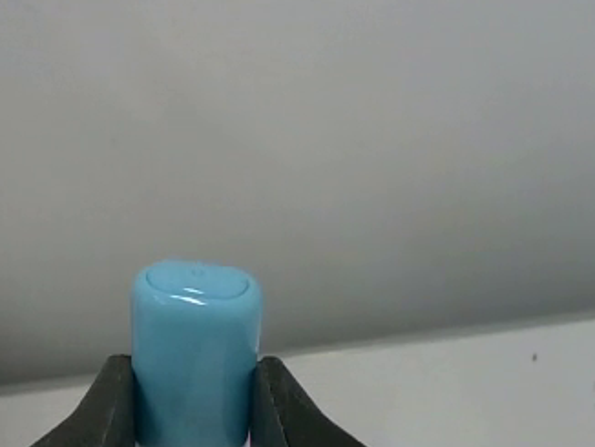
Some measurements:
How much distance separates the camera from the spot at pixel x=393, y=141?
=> Roughly 50.6 cm
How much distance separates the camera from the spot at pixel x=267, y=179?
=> Roughly 51.0 cm
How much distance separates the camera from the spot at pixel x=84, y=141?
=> Roughly 47.8 cm
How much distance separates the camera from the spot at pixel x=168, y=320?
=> Roughly 12.5 cm
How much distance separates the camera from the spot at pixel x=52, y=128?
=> Roughly 47.0 cm
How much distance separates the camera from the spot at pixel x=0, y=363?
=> Roughly 57.7 cm
